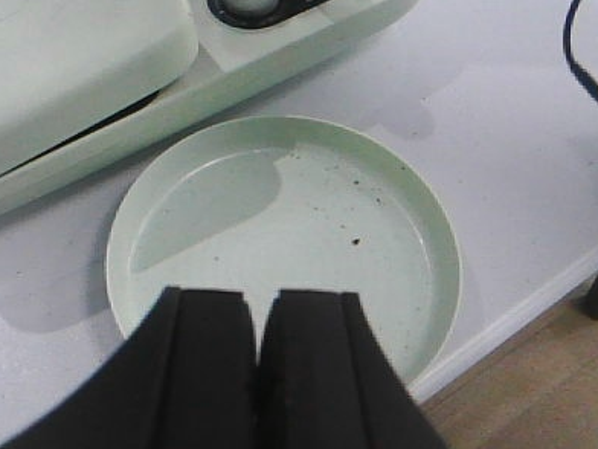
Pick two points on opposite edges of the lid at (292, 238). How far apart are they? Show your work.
True span ~ 18.4 cm
Opposite edges: (120, 209), (458, 267)
Span in pixels = sqrt((458 - 120)**2 + (267 - 209)**2) = 343 px
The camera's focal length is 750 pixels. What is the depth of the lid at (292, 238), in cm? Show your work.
Depth = focal length * true span / span in pixels = 750 * 18.4 / 343 = 40.2 cm
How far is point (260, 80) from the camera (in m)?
0.435
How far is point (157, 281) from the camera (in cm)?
39.6
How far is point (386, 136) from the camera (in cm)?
46.7
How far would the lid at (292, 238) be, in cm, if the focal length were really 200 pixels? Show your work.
Depth = focal length * true span / span in pixels = 200 * 18.4 / 343 = 10.7 cm
